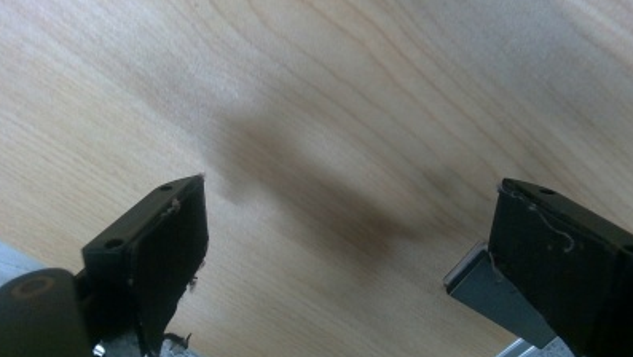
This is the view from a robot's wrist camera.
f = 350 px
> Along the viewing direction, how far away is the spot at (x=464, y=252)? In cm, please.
12.2
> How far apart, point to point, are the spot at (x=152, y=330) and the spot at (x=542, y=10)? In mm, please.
126
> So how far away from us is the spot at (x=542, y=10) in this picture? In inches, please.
3.8
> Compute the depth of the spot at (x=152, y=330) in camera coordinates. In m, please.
0.068
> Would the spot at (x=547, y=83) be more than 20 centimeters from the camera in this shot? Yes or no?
no
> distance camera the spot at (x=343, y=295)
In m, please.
0.129
